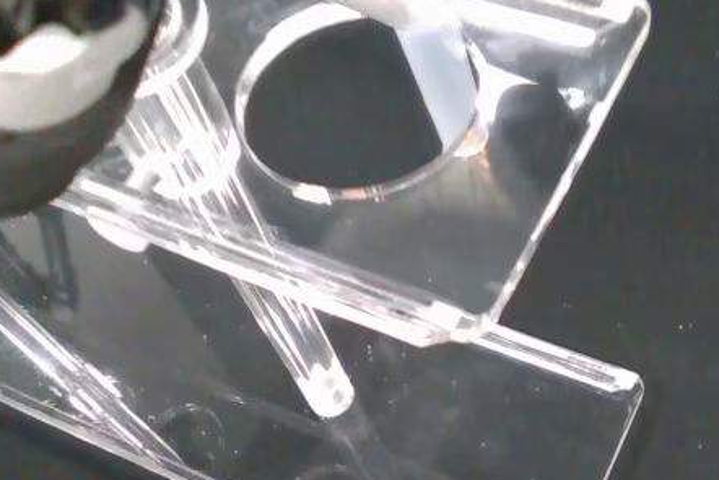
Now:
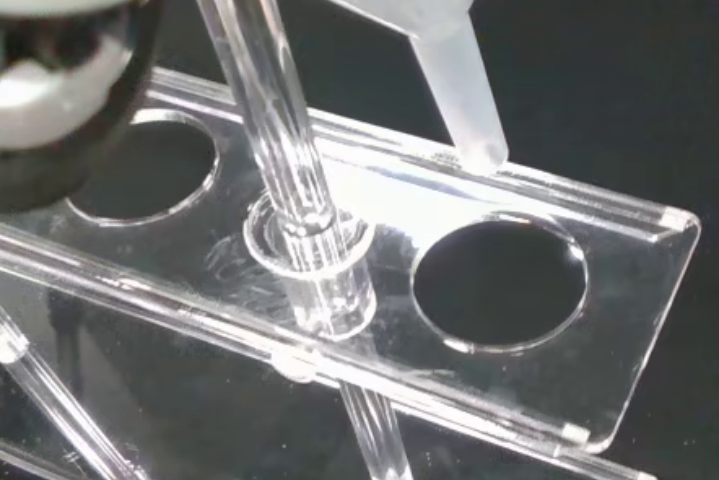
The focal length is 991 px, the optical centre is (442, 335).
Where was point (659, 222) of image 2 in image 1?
[596, 10]
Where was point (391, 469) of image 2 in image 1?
[316, 364]
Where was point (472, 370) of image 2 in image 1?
[313, 227]
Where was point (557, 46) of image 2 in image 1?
out of view
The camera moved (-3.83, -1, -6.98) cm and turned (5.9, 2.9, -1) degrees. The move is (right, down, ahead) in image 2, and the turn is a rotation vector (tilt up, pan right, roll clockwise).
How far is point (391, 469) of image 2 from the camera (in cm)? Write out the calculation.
Match in image 1: (316, 364)
Lens distortion: small
Corrected for the turn = (316, 364) rotated by (-5.9, -2.9, 1) degrees = (262, 465)
Parallax in x = 262 - 391 = -129 px
Pixels from centre = 262 - 442 = -180 px
Depth = (focal length * move right - pixels from centre * move ahead) / parallax = (991 * (-3.83) - (-180) * (-6.98)) / (-129) = (-3795.53 - 1256.4) / (-129) = -5051.93 / (-129) = 39.2 cm
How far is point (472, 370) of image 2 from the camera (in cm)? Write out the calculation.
Match in image 1: (313, 227)
Lens distortion: small
Corrected for the turn = (313, 227) rotated by (-5.9, -2.9, 1) degrees = (264, 326)
Parallax in x = 264 - 472 = -208 px
Pixels from centre = 264 - 442 = -178 px
Depth = (focal length * move right - pixels from centre * move ahead) / parallax = (991 * (-3.83) - (-178) * (-6.98)) / (-208) = (-3795.53 - 1242.44) / (-208) = -5037.97 / (-208) = 24.2 cm
